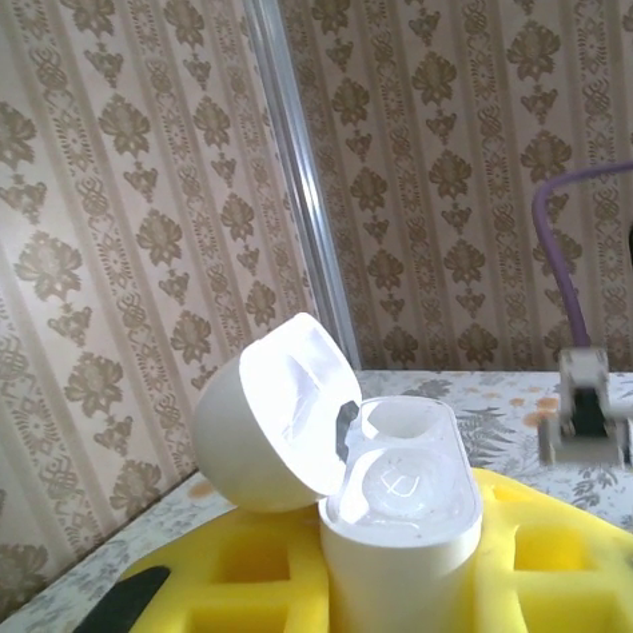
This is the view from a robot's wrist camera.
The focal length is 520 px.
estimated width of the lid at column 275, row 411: 0.020 m
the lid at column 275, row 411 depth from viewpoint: 0.066 m
